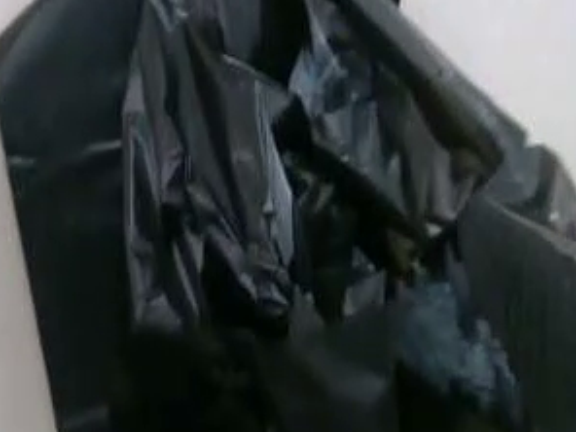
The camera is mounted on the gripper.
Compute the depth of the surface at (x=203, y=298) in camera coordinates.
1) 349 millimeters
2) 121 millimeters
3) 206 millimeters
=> 1
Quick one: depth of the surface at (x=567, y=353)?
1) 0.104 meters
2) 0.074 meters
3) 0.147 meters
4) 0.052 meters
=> 1
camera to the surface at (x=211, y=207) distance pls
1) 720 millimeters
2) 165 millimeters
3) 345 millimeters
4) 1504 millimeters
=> 3
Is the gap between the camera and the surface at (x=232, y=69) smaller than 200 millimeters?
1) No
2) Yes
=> 1
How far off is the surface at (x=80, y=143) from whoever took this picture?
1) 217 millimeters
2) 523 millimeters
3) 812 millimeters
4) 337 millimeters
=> 4
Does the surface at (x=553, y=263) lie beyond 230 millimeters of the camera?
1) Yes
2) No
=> 2
